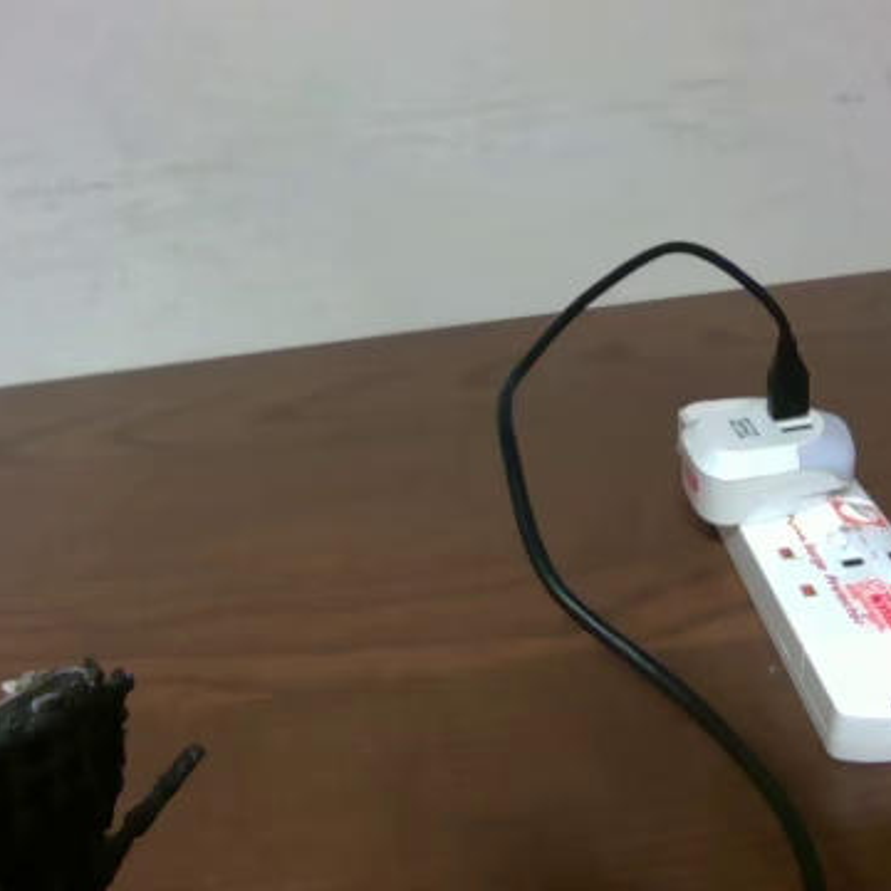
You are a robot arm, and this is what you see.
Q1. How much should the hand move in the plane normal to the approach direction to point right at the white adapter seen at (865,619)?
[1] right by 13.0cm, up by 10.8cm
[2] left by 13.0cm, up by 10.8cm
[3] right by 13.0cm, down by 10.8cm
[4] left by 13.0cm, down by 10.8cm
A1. 3

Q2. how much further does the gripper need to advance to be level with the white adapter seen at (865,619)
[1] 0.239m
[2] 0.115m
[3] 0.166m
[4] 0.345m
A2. 3

